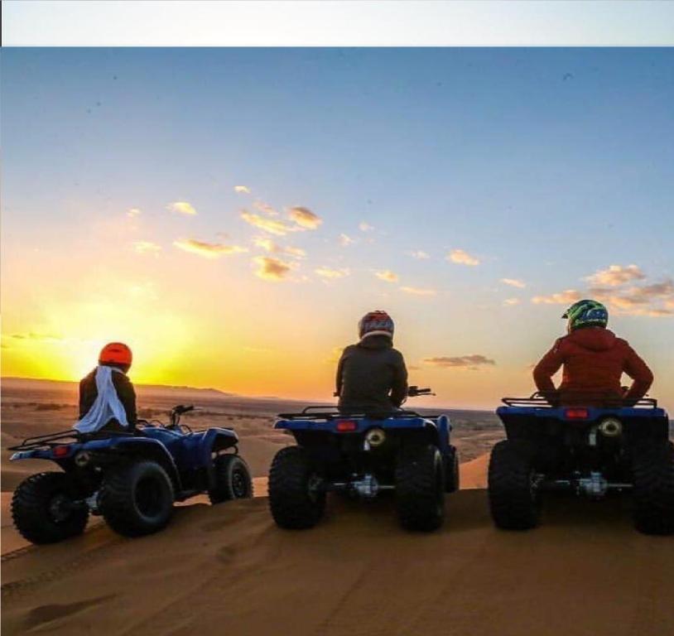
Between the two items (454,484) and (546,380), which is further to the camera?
(454,484)

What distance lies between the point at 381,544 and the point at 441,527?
79 cm

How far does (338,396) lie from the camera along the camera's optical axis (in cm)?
821

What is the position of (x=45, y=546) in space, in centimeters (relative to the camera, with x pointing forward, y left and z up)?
(798, 296, -232)

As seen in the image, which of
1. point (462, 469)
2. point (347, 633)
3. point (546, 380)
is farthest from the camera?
point (462, 469)

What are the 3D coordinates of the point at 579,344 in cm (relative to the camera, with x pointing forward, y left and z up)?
(741, -229, -25)

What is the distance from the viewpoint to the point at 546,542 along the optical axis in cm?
611

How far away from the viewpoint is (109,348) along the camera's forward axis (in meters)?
8.48

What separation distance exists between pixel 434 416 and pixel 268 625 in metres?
3.48

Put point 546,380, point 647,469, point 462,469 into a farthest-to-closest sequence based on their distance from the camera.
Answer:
1. point 462,469
2. point 546,380
3. point 647,469

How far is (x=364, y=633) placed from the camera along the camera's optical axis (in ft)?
15.4

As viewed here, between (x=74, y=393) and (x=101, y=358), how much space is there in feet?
247

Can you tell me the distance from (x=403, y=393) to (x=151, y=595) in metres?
3.35

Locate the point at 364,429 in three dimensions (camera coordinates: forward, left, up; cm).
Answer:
(711, -25, -101)

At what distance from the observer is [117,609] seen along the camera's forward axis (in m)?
5.58

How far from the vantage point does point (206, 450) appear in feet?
30.2

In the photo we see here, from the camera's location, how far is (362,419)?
7.21 metres

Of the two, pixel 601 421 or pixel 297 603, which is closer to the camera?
pixel 297 603

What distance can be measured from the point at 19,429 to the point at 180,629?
26972mm

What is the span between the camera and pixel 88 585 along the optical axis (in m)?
6.25

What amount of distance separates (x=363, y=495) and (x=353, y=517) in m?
0.49

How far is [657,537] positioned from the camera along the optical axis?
6195 millimetres

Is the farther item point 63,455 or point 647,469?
point 63,455
